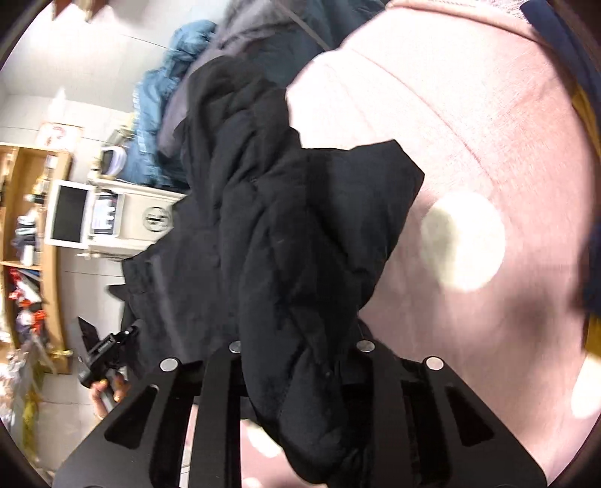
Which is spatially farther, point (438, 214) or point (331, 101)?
point (331, 101)

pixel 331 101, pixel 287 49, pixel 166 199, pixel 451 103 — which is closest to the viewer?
pixel 451 103

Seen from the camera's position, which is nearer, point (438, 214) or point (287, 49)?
point (438, 214)

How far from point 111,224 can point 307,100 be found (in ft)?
3.734

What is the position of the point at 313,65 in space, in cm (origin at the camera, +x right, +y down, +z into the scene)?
(1.9, -25.5, 25.7)

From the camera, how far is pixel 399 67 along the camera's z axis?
167 mm

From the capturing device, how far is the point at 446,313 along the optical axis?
14.4cm

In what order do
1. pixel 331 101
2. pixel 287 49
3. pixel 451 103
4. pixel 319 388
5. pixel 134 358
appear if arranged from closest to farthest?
pixel 319 388 → pixel 451 103 → pixel 331 101 → pixel 134 358 → pixel 287 49

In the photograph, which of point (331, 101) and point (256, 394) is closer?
point (256, 394)

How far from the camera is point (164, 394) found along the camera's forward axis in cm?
5.3

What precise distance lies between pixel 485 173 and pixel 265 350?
179 mm

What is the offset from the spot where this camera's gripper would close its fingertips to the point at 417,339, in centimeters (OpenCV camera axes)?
(9.4, 4.1, 2.9)

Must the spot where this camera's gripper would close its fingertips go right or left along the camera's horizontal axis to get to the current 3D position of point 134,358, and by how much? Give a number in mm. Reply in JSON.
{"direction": "left", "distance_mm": 328}

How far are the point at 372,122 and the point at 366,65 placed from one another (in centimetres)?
8.5

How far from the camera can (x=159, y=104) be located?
1.001 m

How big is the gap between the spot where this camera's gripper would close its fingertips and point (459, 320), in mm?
120

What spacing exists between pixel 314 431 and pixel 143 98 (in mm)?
1687

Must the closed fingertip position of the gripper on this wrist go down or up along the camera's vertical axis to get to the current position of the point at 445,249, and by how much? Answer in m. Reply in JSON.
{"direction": "up", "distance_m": 0.033}

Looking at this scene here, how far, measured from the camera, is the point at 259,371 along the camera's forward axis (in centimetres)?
6.9

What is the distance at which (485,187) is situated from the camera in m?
0.124

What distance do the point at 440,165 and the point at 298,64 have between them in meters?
0.605

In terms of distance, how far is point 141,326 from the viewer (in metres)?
0.342

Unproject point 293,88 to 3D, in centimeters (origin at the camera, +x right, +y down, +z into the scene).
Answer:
(-0.9, -22.8, 28.2)

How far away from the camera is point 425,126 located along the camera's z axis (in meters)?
0.156

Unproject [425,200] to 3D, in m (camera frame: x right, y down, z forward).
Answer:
(0.098, -0.034, 0.159)

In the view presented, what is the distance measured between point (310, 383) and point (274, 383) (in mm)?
13

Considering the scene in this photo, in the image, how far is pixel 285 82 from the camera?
601mm
